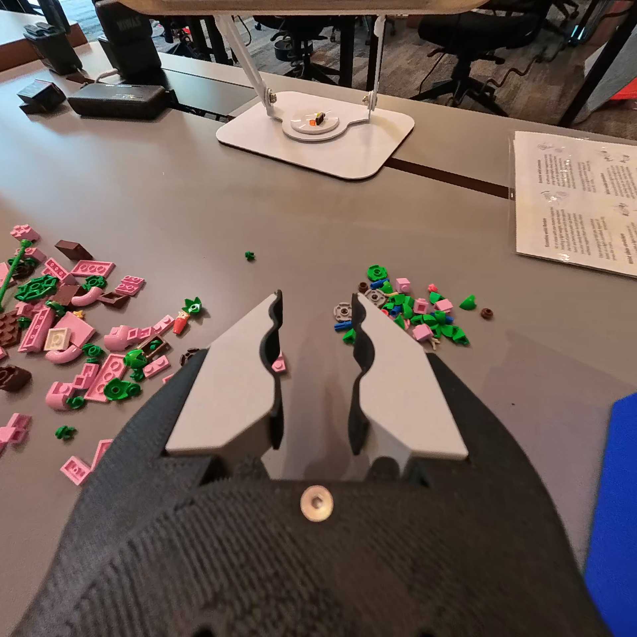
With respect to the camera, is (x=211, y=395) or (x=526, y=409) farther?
(x=526, y=409)

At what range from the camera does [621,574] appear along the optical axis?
0.11m

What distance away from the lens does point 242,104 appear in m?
0.40

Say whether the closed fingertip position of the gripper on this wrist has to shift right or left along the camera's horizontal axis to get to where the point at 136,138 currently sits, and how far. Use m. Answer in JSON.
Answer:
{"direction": "left", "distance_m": 0.246}

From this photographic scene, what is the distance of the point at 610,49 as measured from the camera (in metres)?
1.08

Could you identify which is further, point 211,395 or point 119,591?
point 211,395

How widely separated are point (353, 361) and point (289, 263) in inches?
4.07

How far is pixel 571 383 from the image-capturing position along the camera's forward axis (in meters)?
0.17

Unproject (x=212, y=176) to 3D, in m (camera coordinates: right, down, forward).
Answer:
(-0.121, -0.162, 0.306)

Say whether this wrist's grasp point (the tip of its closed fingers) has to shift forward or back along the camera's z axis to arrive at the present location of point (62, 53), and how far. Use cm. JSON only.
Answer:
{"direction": "forward", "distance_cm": 32.5}

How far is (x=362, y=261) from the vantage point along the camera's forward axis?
0.23 metres

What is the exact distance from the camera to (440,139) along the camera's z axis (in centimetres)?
32.9

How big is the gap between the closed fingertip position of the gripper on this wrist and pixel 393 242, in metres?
0.12

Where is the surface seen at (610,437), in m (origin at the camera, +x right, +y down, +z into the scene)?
(0.161, 0.066, 0.147)

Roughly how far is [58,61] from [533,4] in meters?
2.01

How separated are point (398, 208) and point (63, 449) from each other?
12.40 inches

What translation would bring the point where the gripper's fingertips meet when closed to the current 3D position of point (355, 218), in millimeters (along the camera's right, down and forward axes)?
(36, -82, 106)

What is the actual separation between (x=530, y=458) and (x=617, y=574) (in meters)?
0.05

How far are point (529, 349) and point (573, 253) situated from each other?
10.8cm

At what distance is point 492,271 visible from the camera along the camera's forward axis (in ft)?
0.72

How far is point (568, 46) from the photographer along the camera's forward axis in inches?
96.19

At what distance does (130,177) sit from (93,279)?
15.9 cm

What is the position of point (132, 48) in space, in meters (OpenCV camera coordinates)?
(-0.311, -0.450, 0.447)

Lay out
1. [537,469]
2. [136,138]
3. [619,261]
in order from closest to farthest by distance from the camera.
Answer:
1. [537,469]
2. [619,261]
3. [136,138]

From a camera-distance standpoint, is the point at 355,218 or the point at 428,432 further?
the point at 355,218

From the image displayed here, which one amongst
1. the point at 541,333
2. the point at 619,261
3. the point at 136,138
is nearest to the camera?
the point at 541,333

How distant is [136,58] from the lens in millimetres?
458
